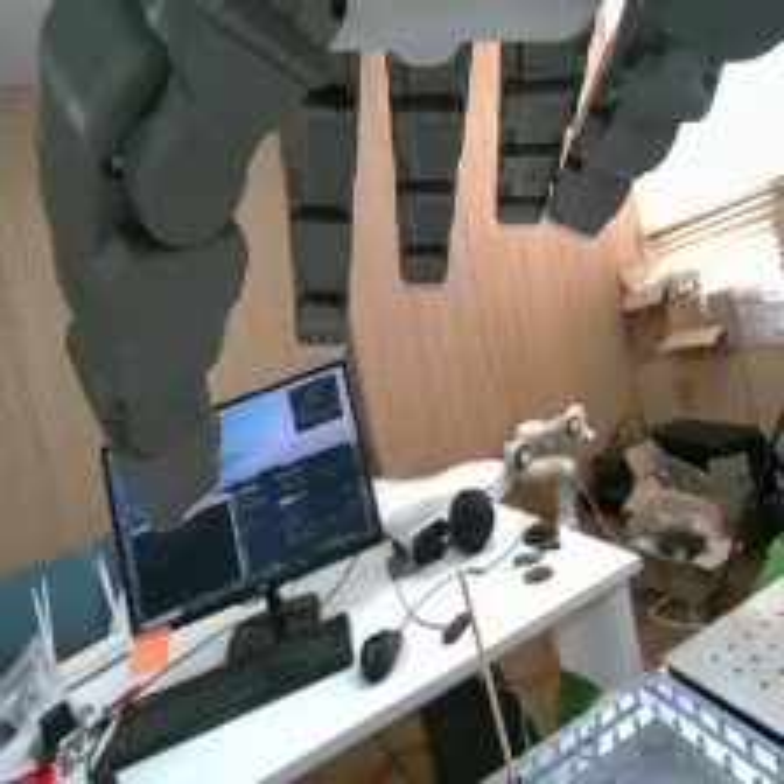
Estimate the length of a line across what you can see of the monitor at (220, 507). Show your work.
Actual size ≈ 52.6 cm
Opposite edges: (122, 545), (361, 455)
Size in the image = sqrt((361 - 122)^2 + (545 - 455)^2) = 255 px
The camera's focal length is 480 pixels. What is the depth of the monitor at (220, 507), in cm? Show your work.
Distance = focal length * actual size / size in the image = 480 * 52.6 / 255 = 99.0 cm
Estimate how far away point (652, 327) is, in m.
3.239
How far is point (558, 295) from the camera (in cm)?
323.3
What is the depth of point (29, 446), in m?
2.378
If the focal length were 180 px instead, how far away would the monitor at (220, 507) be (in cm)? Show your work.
Distance = focal length * actual size / size in the image = 180 * 52.6 / 255 = 37.1 cm
